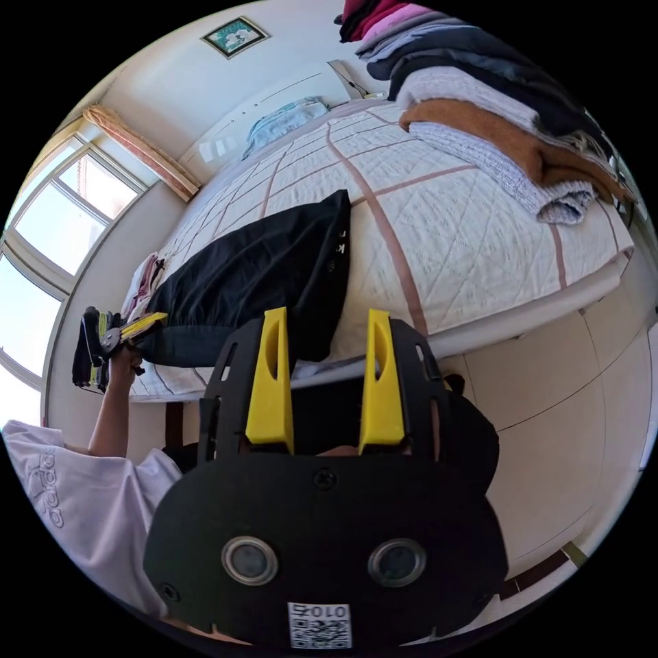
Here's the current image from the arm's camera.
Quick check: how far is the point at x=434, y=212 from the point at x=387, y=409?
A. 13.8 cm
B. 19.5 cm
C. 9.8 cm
B
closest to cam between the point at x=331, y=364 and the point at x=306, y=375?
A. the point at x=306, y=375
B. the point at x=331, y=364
B
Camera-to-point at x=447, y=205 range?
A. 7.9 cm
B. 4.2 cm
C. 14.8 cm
C
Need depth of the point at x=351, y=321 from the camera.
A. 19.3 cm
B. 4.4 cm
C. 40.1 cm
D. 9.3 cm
A
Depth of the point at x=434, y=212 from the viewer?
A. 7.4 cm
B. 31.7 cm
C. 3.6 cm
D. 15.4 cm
D
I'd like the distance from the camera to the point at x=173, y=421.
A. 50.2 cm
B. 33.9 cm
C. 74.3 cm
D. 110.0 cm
D
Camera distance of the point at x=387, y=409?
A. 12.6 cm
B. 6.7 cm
B
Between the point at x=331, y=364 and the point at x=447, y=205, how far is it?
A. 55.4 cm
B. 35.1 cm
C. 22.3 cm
C
